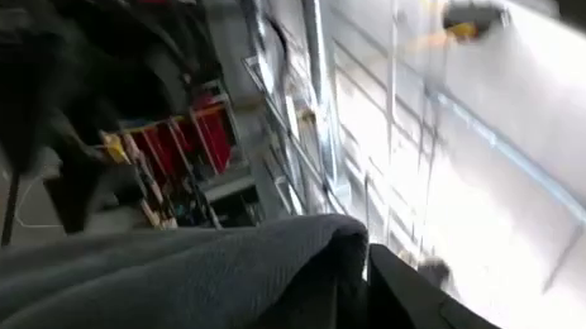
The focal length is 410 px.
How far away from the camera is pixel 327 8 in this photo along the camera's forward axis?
4738mm

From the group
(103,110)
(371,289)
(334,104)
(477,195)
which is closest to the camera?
(371,289)

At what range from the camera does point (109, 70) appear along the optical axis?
1.029ft

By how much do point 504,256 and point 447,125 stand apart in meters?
1.213

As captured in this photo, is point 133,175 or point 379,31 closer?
point 133,175

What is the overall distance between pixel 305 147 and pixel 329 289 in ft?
19.507

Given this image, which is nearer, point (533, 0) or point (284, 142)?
point (533, 0)

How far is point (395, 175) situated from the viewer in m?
4.636

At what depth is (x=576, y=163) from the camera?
2436 mm

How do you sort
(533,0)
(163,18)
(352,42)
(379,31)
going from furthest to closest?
(352,42) > (379,31) > (533,0) > (163,18)

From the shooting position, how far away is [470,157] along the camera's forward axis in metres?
3.385

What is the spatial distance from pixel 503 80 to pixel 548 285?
159.0 centimetres

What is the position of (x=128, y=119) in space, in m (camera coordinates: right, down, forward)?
(-0.131, -0.035, 0.333)

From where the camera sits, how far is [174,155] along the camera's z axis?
5.159 meters

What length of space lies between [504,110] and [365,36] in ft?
6.063

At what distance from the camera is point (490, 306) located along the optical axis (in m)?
3.748

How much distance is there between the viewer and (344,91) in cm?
505.4

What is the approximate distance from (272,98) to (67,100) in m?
5.713

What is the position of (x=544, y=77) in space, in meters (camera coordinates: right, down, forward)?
(1.539, -0.529, 2.471)

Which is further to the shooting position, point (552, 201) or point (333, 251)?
point (552, 201)

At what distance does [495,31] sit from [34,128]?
119.06 inches

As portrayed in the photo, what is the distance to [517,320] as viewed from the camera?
11.276 ft

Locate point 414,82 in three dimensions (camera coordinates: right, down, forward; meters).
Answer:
(1.104, -0.736, 3.732)
